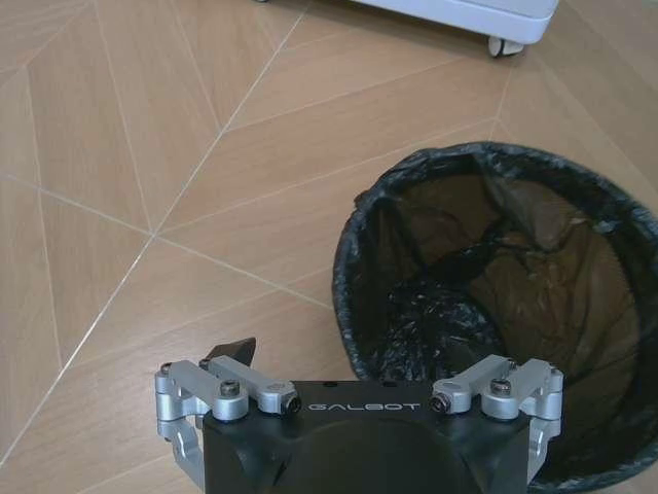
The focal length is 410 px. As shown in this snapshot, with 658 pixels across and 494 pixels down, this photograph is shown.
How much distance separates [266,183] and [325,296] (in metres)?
0.20

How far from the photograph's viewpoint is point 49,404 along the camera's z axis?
0.49 m

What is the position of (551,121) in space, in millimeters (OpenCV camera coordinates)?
(365, -217, 659)

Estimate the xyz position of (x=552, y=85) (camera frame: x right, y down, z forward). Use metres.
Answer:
(0.385, -0.290, 0.689)

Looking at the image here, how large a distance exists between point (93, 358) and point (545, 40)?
901 millimetres

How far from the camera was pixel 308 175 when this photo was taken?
0.62 m

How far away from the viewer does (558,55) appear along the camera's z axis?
2.361 ft

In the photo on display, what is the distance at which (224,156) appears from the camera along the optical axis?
2.083 feet

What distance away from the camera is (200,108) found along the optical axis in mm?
676

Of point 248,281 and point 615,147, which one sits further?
point 615,147

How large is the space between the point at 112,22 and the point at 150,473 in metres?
0.79

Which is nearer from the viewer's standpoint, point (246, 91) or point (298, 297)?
point (298, 297)

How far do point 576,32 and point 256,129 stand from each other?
0.62 meters

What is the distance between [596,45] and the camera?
0.73 m

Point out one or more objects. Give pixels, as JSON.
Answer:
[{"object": "trash bin", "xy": [494, 319]}]

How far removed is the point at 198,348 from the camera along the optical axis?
513 mm

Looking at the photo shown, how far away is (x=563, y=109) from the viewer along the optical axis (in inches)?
26.31

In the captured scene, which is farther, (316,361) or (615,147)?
(615,147)
